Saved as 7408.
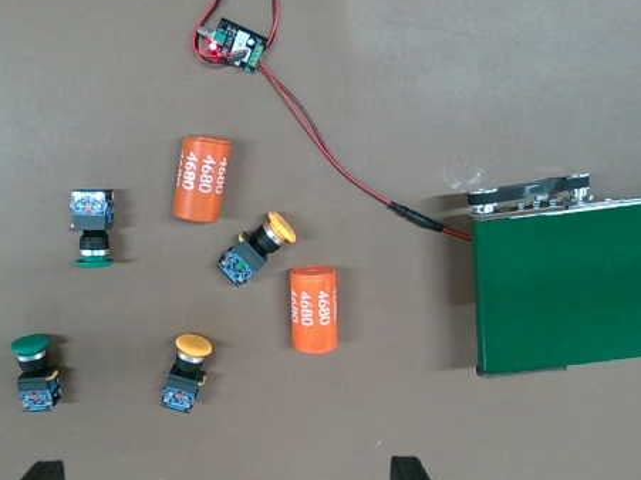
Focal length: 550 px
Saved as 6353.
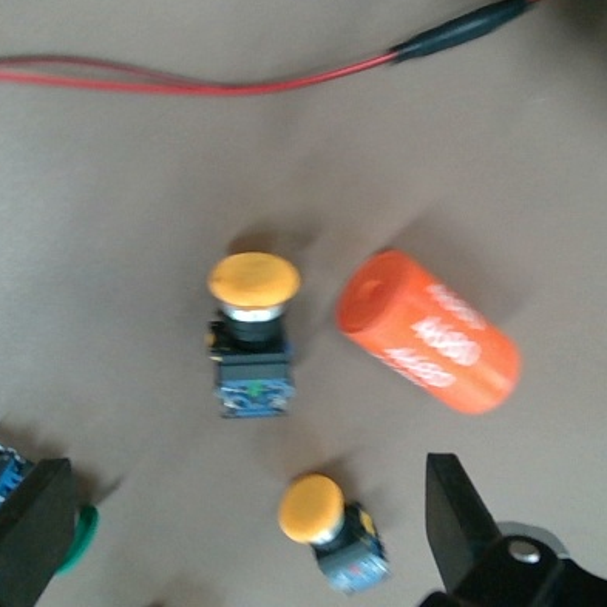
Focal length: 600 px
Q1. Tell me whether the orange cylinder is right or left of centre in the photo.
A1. right

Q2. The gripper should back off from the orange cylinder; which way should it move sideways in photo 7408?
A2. right

